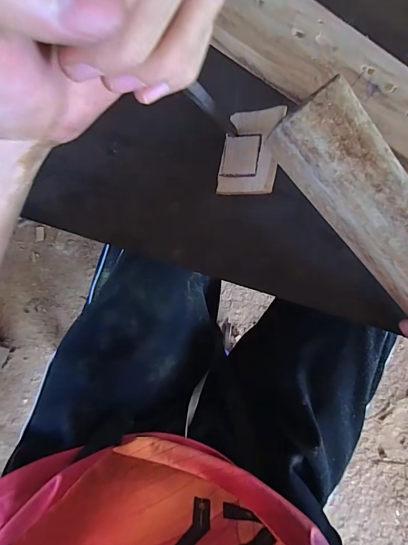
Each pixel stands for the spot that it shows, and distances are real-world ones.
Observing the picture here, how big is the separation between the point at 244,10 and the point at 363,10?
104mm

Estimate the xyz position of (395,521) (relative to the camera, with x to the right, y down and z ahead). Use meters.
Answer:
(0.556, 0.717, 1.040)

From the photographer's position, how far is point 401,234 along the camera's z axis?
19.3cm

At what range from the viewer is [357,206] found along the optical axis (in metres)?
0.190

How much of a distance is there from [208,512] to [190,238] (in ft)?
0.737

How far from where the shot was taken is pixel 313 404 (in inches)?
16.01

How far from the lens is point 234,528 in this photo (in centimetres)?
28.7

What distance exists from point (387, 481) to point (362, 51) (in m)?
1.187

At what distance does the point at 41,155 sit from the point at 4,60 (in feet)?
0.280

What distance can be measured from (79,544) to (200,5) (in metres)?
0.283

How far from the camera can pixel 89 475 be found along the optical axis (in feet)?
0.999

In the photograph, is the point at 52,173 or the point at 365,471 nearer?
the point at 52,173

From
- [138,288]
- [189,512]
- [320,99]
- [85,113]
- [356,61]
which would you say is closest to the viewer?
[85,113]

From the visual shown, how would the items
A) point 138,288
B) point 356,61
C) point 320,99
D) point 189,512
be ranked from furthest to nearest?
point 138,288
point 189,512
point 356,61
point 320,99

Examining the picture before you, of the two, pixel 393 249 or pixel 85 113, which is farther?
pixel 393 249

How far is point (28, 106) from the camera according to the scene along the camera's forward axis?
113 millimetres

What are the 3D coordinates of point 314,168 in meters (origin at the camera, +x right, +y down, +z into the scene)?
(0.062, -0.058, 0.189)

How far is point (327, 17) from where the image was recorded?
235 mm

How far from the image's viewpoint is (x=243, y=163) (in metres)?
0.243

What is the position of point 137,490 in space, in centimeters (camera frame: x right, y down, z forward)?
(-5.0, 16.6, 28.2)

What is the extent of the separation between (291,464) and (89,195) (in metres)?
0.339

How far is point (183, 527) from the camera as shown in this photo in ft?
0.920

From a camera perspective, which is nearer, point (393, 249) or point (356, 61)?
point (393, 249)
